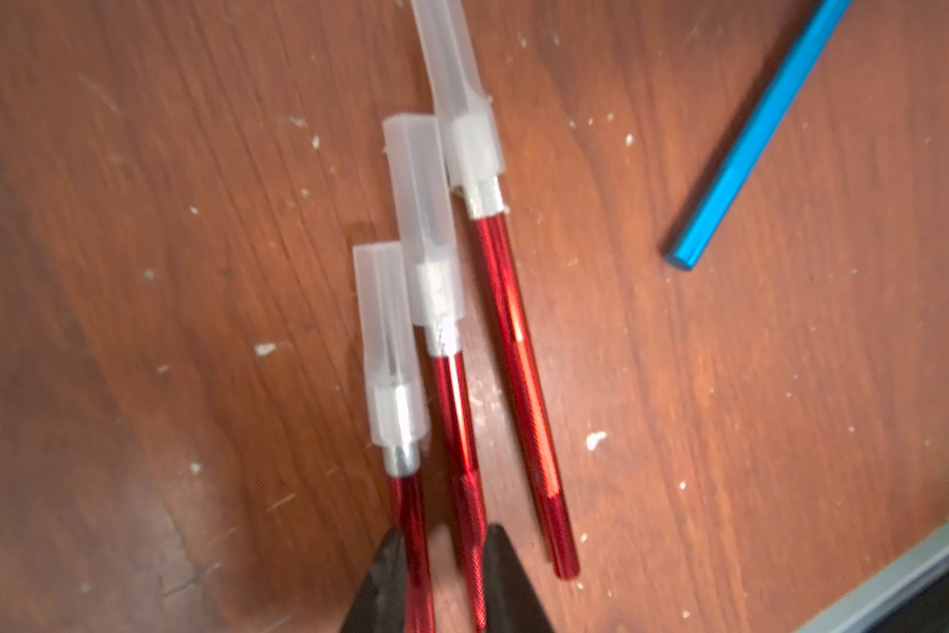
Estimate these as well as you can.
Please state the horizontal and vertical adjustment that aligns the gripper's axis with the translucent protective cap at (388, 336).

1.3 cm to the left, then 3.8 cm up.

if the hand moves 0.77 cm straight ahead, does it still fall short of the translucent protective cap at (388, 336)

Yes.

